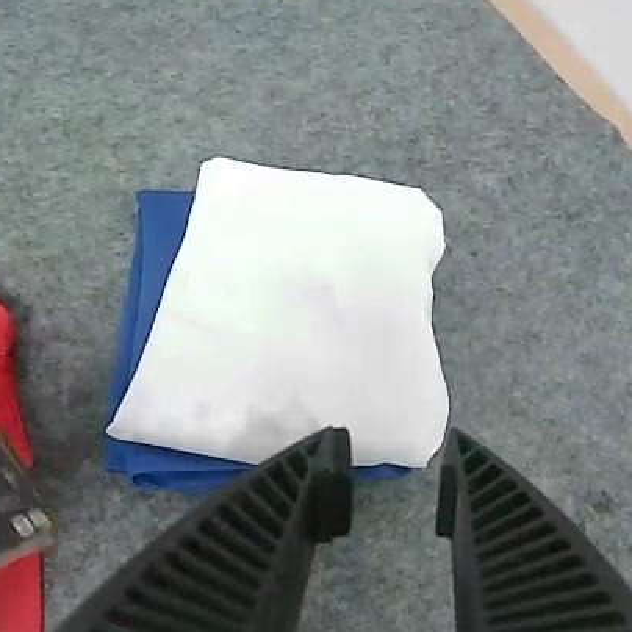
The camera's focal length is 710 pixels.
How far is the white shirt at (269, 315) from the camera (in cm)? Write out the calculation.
True span ~ 12.0 cm
Opposite edges: (159, 300), (433, 338)
Apparent span = sqrt((433 - 159)**2 + (338 - 300)**2) = 277 px
Distance = focal length * true span / apparent span = 710 * 12.0 / 277 = 30.8 cm
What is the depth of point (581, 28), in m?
0.435
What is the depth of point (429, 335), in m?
0.312
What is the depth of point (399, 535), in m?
0.315
